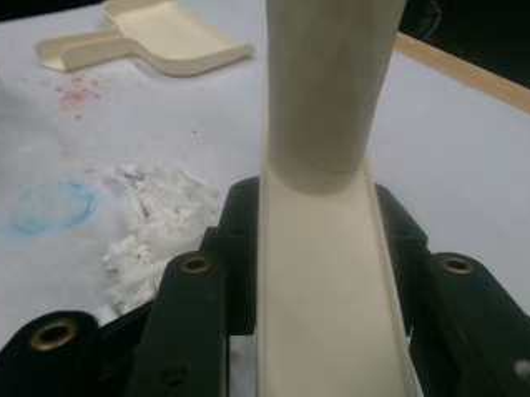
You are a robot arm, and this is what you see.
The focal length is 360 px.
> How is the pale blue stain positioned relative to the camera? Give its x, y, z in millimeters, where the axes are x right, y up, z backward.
(-143, -5, -233)
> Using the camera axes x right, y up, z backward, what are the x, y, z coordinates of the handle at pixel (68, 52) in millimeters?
(-192, 135, -331)
